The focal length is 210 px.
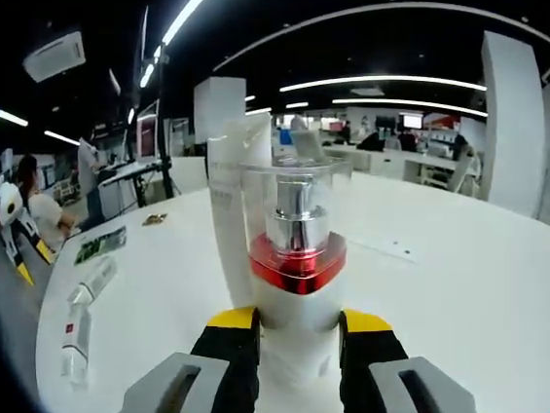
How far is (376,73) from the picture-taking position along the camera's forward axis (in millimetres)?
3396

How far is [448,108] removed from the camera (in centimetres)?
313.3

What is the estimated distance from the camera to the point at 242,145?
0.101 meters

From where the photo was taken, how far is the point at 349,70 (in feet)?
11.787

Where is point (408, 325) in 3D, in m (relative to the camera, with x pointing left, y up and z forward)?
(-0.137, -0.125, 0.155)

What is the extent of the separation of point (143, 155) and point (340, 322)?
3.286 feet

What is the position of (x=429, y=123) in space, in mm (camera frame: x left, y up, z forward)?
(-3535, 2033, 3528)

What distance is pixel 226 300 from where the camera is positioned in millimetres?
225

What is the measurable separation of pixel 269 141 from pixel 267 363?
174 mm

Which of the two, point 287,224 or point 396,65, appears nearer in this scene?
point 287,224

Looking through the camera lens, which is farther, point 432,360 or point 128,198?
point 128,198

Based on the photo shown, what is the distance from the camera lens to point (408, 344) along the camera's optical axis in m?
0.135

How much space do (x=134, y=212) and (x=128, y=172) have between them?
0.177 meters

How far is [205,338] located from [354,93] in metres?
5.493

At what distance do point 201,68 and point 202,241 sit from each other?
4.739 metres

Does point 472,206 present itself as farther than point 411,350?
Yes

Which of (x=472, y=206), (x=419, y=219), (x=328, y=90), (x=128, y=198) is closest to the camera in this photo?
(x=419, y=219)

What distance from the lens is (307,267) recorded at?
7.6cm

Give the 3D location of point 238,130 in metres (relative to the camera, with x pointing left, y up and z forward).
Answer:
(0.020, 0.039, 0.100)

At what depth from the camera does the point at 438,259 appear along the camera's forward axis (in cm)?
24.9

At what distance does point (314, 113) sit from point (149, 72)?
13.118 ft

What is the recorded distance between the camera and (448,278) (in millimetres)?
205

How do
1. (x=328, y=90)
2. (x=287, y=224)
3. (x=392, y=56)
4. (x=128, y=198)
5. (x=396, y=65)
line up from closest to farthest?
(x=287, y=224)
(x=128, y=198)
(x=392, y=56)
(x=396, y=65)
(x=328, y=90)
